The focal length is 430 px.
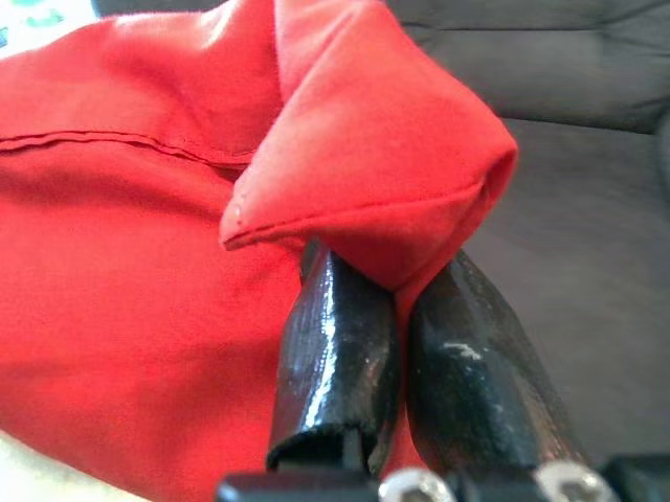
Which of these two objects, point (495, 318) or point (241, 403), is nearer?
point (495, 318)

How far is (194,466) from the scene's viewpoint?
9.5 centimetres

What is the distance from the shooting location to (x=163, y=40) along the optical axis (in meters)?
0.113

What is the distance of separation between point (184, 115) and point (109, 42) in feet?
0.118

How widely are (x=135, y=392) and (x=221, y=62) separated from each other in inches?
3.18

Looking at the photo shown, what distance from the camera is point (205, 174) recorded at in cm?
11.1

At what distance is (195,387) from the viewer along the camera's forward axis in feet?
0.312

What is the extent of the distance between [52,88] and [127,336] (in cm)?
7.7

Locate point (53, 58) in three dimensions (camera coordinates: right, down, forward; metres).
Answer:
(-0.081, -0.054, 0.122)

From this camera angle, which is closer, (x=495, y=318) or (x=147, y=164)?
(x=495, y=318)

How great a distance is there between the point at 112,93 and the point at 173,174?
0.106 feet

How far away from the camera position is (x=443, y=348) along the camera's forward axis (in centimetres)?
5.6

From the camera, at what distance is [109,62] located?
4.78 inches

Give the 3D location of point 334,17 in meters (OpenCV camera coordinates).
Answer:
(0.000, -0.037, 0.068)

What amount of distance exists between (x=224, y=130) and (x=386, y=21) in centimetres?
5.7

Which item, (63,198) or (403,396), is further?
(63,198)

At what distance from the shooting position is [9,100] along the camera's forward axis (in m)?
0.116

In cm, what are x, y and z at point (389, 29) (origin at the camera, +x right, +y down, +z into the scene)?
(0.8, -3.2, 6.3)

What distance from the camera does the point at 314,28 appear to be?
72mm

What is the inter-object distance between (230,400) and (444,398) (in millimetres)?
57

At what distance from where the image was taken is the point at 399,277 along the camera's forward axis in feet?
0.199
